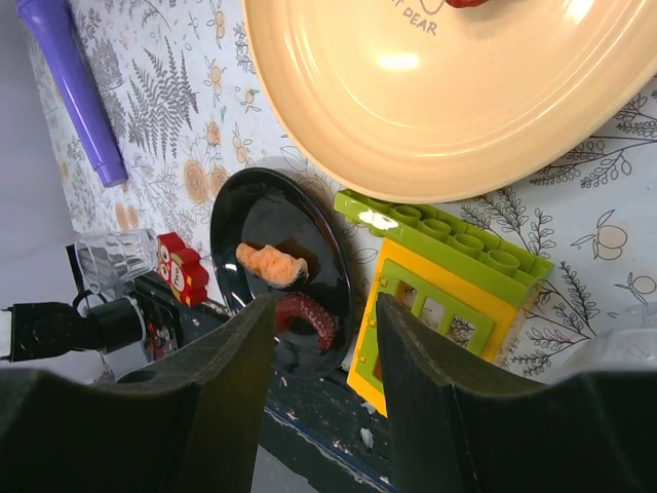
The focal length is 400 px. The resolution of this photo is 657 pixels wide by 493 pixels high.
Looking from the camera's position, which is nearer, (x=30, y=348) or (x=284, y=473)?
(x=284, y=473)

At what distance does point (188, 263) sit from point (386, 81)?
26.3cm

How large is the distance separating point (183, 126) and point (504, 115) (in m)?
0.274

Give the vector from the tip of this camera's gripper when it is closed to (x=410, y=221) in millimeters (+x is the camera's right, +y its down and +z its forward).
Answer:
(38, -33, 34)

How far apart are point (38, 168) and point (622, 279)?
0.804 meters

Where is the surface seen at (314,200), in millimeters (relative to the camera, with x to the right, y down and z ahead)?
(-8, -29, 230)

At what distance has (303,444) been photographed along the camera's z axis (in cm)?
34.2

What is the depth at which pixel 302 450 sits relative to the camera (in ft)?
1.134

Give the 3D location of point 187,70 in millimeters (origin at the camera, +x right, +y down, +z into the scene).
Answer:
(-112, -143, 317)

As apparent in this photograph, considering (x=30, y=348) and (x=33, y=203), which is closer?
(x=30, y=348)

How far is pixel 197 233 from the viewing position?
0.375m

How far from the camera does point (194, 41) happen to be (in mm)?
300

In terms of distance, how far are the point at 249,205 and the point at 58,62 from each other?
1.073 ft

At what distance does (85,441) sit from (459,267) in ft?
0.468

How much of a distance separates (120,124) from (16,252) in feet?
1.331

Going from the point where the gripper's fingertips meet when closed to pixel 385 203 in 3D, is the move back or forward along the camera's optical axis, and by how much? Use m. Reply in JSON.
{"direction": "forward", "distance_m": 0.043}

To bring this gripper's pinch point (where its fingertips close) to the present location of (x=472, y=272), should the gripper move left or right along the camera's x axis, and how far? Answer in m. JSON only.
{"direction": "right", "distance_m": 0.057}

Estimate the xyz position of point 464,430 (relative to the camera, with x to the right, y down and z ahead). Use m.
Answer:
(0.018, 0.024, 0.053)

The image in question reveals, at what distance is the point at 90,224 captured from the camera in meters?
0.619

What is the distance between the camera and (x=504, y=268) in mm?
157

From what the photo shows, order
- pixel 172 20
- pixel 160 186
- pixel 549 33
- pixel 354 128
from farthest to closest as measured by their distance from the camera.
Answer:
1. pixel 160 186
2. pixel 172 20
3. pixel 354 128
4. pixel 549 33

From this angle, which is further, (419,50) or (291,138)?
(291,138)

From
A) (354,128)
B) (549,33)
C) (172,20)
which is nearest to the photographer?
(549,33)

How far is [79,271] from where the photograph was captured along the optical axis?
742 mm

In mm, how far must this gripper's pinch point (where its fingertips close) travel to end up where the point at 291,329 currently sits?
143

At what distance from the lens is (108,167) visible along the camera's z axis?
17.47 inches

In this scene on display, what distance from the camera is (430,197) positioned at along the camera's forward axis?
16.4 cm
